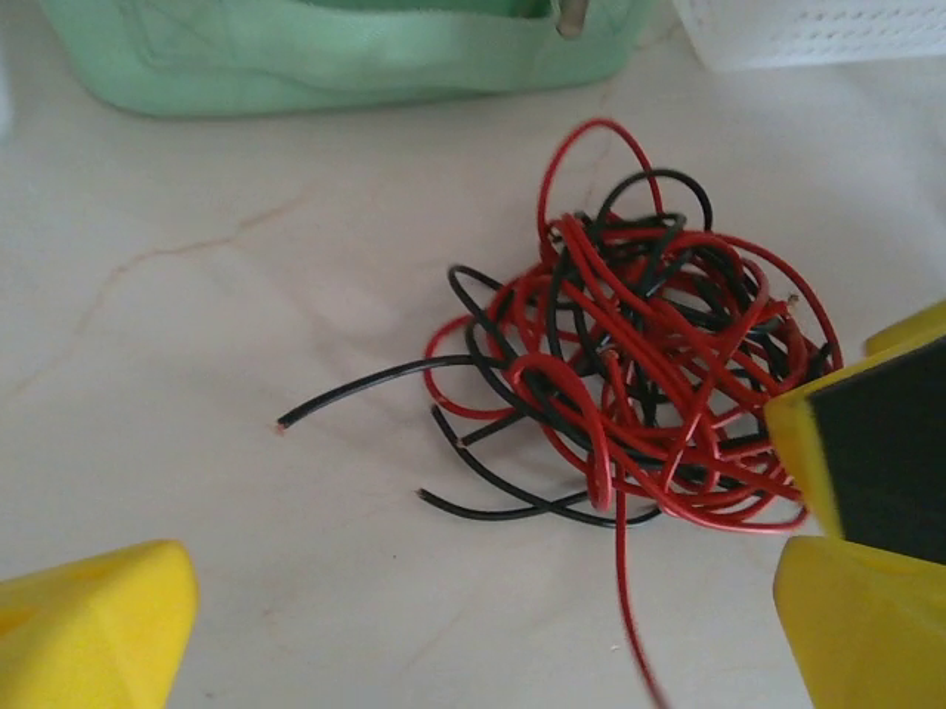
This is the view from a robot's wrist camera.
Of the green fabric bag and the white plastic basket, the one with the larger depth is the white plastic basket.
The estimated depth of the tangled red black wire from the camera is 18.8 centimetres.
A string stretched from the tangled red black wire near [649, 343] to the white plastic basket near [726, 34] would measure 17.8 centimetres.
